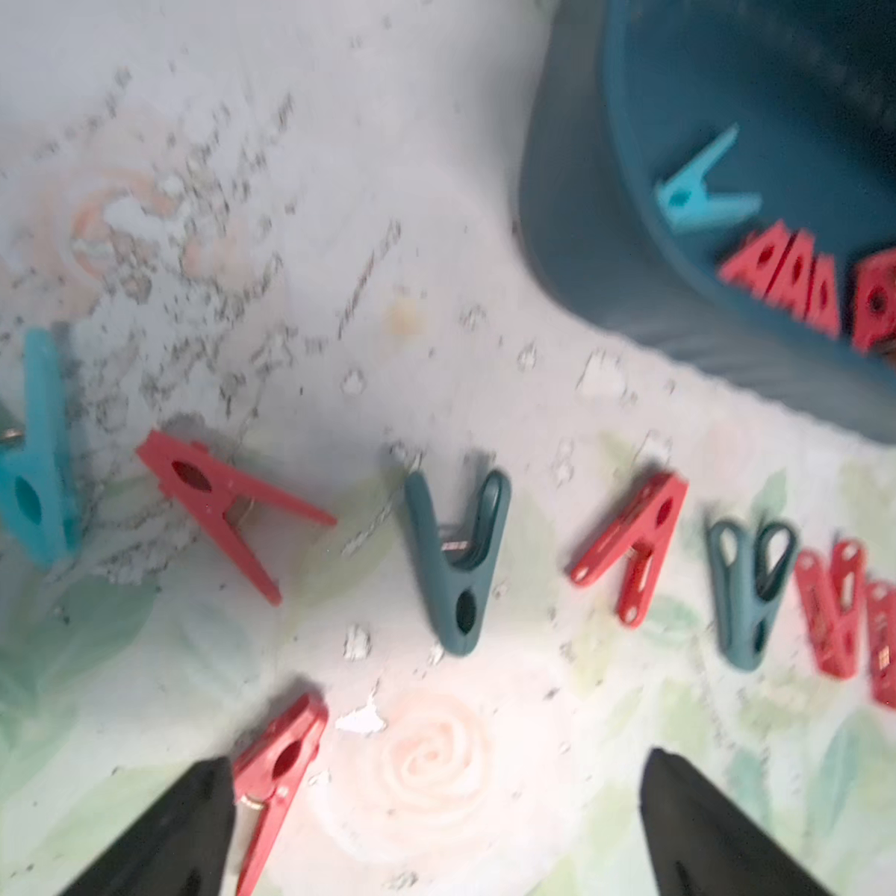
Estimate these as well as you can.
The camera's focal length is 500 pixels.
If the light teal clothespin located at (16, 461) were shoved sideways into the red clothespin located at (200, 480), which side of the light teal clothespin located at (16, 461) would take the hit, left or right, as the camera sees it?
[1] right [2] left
1
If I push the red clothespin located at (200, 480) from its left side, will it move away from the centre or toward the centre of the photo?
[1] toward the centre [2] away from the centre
1
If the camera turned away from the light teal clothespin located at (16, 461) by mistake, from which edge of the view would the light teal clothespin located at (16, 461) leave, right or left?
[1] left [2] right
1
